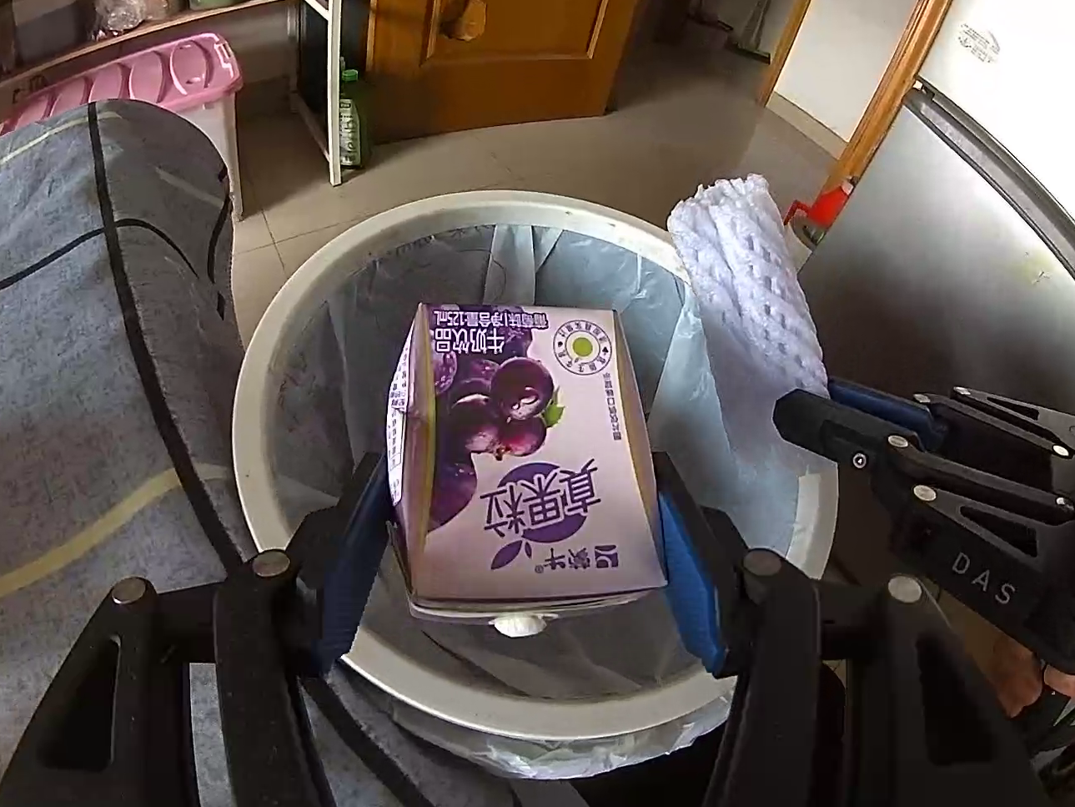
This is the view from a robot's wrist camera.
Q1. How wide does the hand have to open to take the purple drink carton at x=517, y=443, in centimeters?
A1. 5 cm

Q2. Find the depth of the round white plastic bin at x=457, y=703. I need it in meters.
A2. 0.11 m

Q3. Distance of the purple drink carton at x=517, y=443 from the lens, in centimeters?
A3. 10 cm

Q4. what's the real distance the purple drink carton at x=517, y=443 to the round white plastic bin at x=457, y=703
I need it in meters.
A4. 0.08 m

